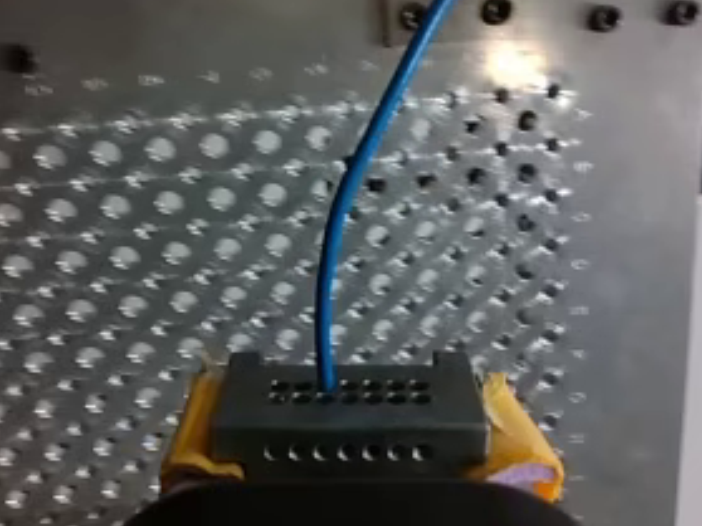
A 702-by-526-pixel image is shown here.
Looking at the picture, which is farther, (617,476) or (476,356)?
(617,476)

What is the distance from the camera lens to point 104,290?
0.296 m

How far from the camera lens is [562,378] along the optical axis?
1.080 feet

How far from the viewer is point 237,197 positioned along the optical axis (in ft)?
0.959

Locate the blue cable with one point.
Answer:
[328, 320]

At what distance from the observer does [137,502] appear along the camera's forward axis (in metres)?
0.322

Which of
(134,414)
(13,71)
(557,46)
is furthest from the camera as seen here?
(134,414)

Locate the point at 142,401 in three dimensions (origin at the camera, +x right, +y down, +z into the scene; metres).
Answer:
(-0.087, 0.058, 0.311)

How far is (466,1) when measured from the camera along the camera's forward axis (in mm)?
281

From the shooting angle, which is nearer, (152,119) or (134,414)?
(152,119)

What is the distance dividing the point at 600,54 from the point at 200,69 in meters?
0.150

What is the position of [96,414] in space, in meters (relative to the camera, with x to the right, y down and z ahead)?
(-0.105, 0.062, 0.310)

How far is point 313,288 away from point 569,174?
0.366 feet

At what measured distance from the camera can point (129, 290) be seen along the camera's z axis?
11.70 inches

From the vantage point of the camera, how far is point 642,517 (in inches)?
13.91

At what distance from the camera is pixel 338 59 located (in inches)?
11.14

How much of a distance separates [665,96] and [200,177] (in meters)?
0.183

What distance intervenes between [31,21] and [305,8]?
96mm
